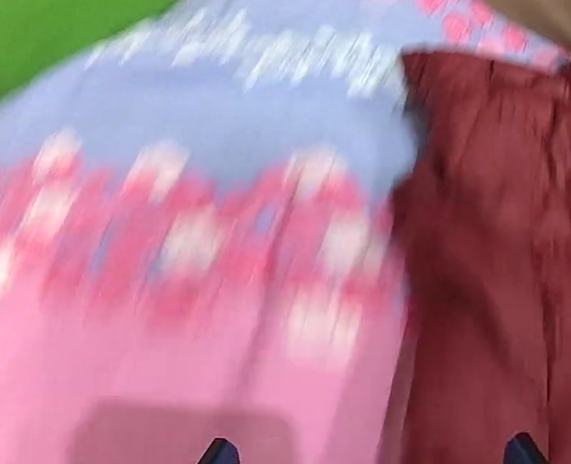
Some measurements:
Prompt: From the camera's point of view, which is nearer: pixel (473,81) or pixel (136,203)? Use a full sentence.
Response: From the camera's viewpoint, the closer of pixel (473,81) and pixel (136,203) is pixel (136,203).

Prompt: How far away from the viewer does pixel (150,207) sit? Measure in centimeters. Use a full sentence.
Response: Pixel (150,207) has a depth from the camera of 26.0 centimeters.

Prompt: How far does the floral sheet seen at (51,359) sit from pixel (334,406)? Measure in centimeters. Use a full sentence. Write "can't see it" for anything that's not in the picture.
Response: The distance of pixel (334,406) from the floral sheet seen at (51,359) is about 14.0 centimeters.

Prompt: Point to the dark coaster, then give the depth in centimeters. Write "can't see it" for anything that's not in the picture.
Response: can't see it

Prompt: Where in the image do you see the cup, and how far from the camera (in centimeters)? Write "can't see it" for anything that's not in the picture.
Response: can't see it

